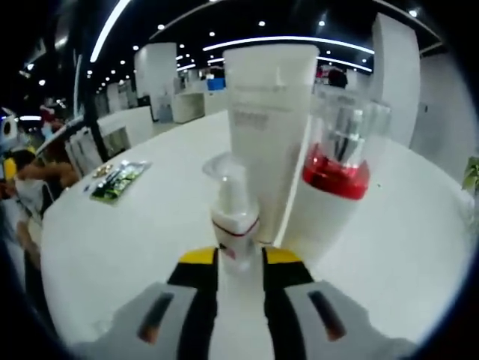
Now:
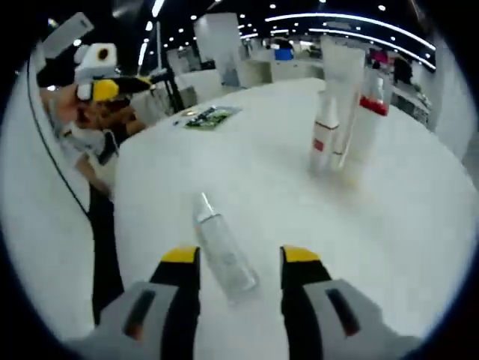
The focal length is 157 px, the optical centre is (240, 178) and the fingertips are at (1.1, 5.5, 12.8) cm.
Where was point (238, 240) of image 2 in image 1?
out of view
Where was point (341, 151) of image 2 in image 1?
[272, 236]
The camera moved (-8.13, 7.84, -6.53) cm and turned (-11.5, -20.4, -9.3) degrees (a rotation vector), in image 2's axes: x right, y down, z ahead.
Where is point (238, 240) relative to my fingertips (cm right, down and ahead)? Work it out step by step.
In image 1: out of view, so can't triangulate
Depth ≈ 17.1 cm
Right of the camera ≈ -0.3 cm
Down from the camera ≈ 7.1 cm
Offset = (right, down, depth) - fingertips = (-0.3, 7.1, 17.1) - (1.1, 5.5, 12.8) = (-1.4, 1.6, 4.3) cm
Is that point where the fingertips would close? no
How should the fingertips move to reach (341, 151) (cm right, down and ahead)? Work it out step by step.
In image 1: (272, 236)
Lens distortion: too large to triangulate
Depth ≈ 19.6 cm
Right of the camera ≈ 15.0 cm
Down from the camera ≈ -4.0 cm
Offset = (right, down, depth) - fingertips = (15.0, -4.0, 19.6) - (1.1, 5.5, 12.8) = (13.9, -9.5, 6.8) cm
Is that point where the fingertips would close? no
